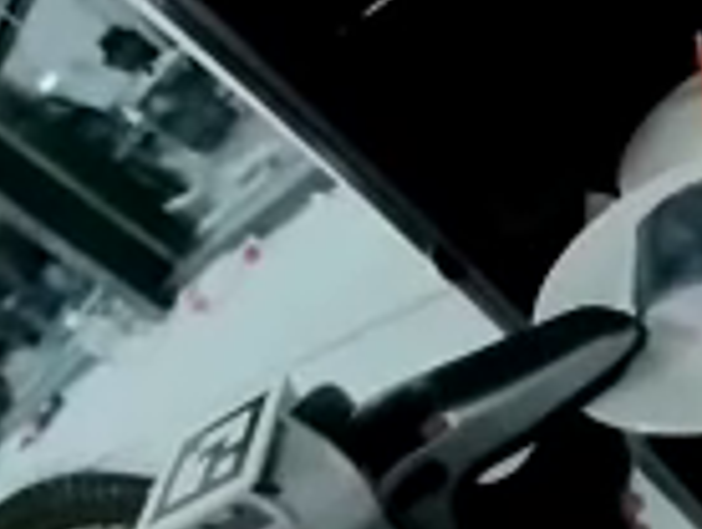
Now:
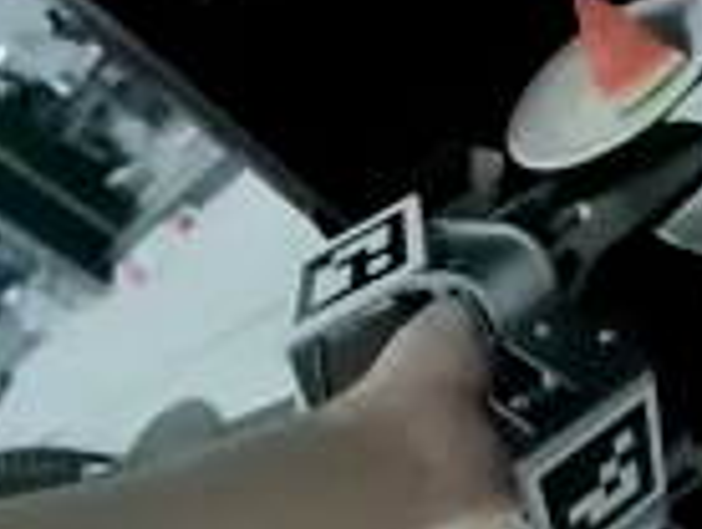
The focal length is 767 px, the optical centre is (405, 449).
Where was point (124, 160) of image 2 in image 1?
[179, 188]
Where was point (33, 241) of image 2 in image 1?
[92, 264]
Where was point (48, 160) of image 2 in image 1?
[106, 185]
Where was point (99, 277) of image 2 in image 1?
[159, 302]
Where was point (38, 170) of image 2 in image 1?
[97, 194]
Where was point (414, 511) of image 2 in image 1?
moved
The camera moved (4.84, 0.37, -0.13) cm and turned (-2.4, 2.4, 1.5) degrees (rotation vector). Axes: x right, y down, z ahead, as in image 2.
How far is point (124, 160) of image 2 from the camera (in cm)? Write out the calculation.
In image 1: (179, 188)
Lens distortion: too large to triangulate
Estimated depth ~ 151.5 cm
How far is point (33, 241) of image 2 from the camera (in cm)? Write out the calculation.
In image 1: (92, 264)
Lens distortion: too large to triangulate
Estimated depth ~ 157.0 cm
